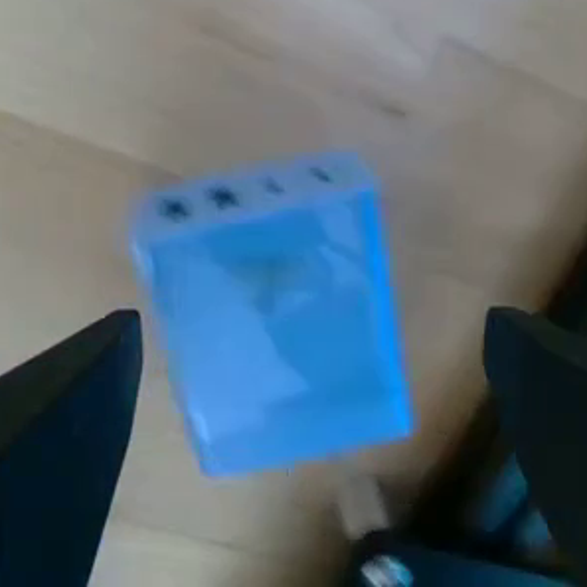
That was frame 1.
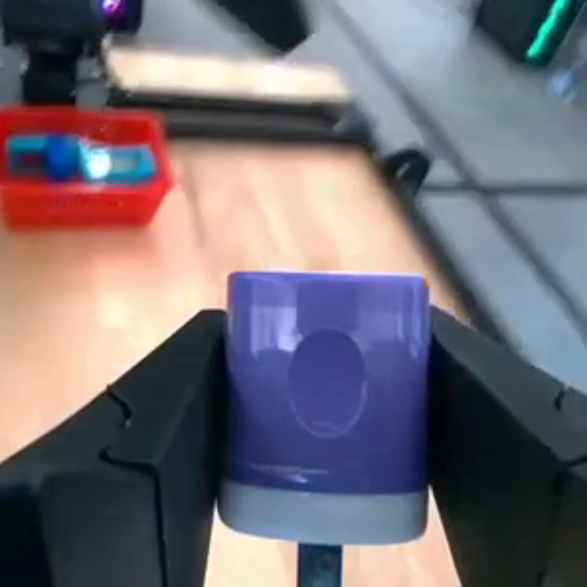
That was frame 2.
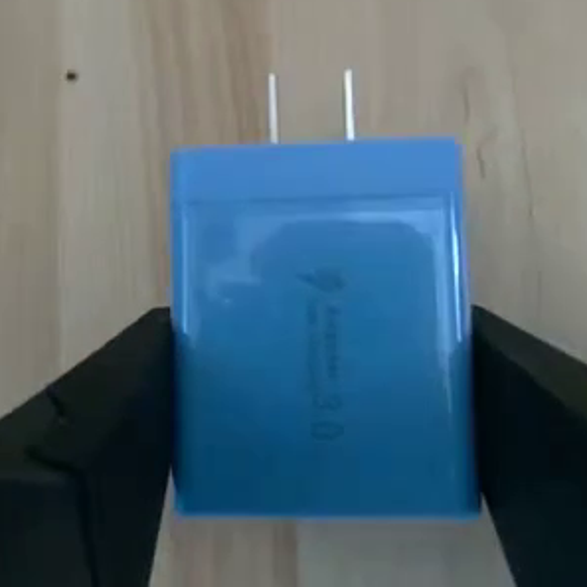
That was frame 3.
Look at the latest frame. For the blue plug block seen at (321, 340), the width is 4.2 cm.
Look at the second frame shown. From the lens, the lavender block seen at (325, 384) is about 8.6 cm away.
